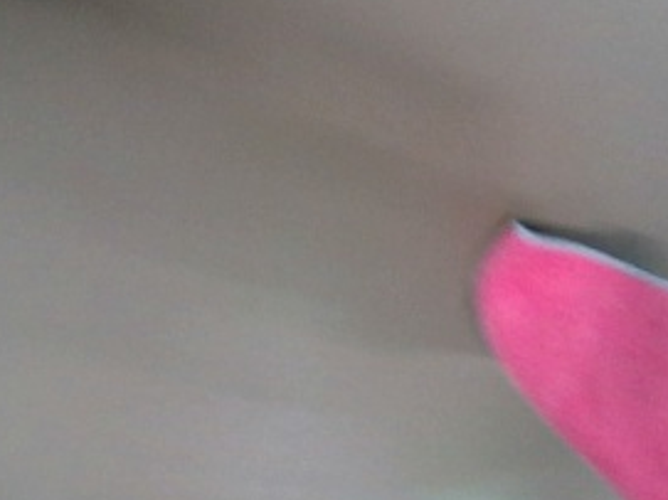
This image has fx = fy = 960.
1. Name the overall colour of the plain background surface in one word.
Grey
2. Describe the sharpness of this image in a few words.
Blurry and out of focus
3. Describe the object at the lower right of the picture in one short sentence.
It is a bright pink object with a rounded end and a pale strip along its top edge.
4. Depth reading at pixel (656, 242) (mm)? Tell me briefly.
The camera is 609 mm from pixel (656, 242).
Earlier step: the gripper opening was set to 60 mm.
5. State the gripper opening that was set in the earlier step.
The gripper opening was set to 60 mm.
6. What margin of depth does pixel (472, 451) have over pixel (543, 370) (mm)? Tell me briefly.
It's 100 mm farther away.
7. How far is pixel (45, 131) located from pixel (472, 451) (mm)? Tell me briefly.
Straight line: 421 mm.
